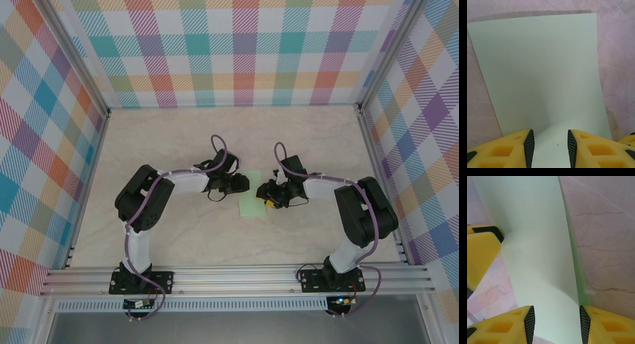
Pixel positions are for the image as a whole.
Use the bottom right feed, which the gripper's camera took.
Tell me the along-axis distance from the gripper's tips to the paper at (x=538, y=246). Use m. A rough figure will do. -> About 0.03 metres.
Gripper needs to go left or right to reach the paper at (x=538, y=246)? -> Left.
